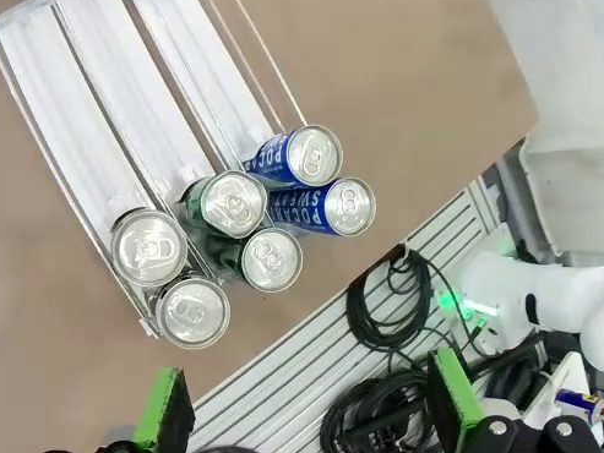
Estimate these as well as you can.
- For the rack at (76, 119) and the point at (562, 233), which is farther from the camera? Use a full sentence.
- Seen from the camera, of the rack at (76, 119) and the point at (562, 233) the further one is the point at (562, 233).
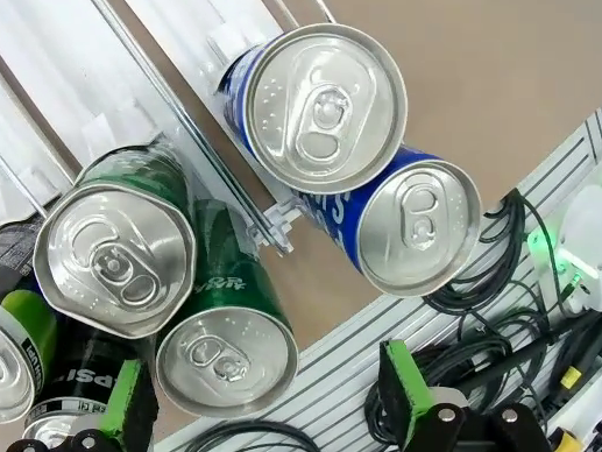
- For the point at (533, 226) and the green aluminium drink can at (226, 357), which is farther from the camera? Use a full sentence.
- Seen from the camera, of the point at (533, 226) and the green aluminium drink can at (226, 357) the further one is the point at (533, 226).
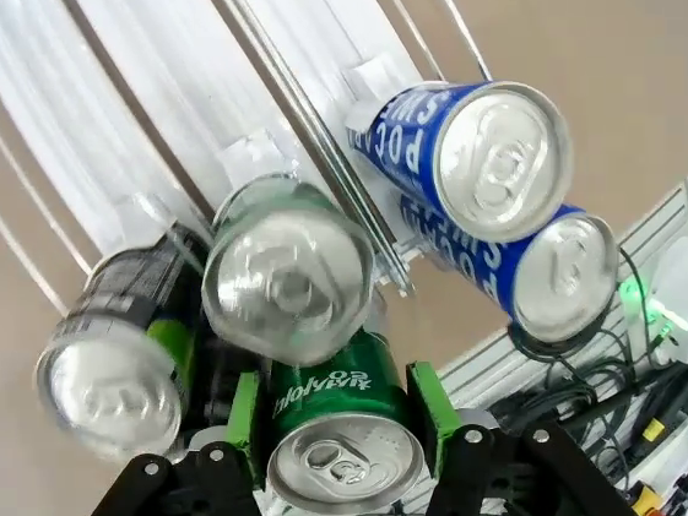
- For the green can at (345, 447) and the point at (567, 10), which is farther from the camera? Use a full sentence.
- Seen from the camera, of the green can at (345, 447) and the point at (567, 10) the further one is the point at (567, 10).
